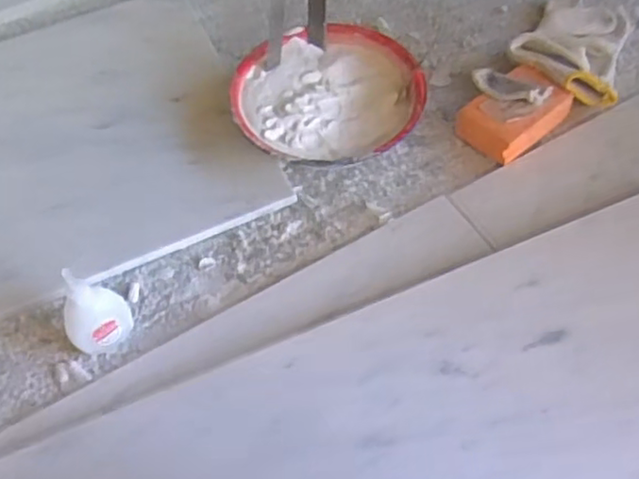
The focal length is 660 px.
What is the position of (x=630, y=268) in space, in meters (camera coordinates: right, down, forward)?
(0.232, 0.021, 0.492)

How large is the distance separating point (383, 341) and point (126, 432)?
0.188 meters

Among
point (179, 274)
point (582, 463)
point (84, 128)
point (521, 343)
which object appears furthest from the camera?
point (84, 128)

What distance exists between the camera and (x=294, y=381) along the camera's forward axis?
0.458m

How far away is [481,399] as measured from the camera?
449 mm

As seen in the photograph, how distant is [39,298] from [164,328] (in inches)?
4.11

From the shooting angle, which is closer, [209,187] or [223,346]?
[223,346]

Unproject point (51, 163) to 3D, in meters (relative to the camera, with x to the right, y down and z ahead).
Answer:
(-0.229, -0.065, 0.562)

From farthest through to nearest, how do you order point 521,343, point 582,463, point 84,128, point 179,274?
1. point 84,128
2. point 179,274
3. point 521,343
4. point 582,463

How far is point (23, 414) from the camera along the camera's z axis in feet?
1.547

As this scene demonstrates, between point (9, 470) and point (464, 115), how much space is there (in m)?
0.441

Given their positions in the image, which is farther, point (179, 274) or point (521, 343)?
point (179, 274)

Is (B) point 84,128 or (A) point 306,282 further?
(B) point 84,128

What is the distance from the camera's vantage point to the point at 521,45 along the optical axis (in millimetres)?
616

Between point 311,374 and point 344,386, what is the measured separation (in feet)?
0.082

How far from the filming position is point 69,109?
0.595 metres

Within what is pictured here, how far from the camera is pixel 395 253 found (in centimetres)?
51.7

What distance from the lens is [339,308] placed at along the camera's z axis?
49.4 centimetres

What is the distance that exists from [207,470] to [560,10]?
542 millimetres

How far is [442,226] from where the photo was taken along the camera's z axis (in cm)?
52.8

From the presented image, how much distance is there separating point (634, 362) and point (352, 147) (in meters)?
0.269

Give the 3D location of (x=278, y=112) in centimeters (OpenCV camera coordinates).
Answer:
(-3.4, -10.7, 55.8)

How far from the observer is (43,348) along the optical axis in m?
0.499
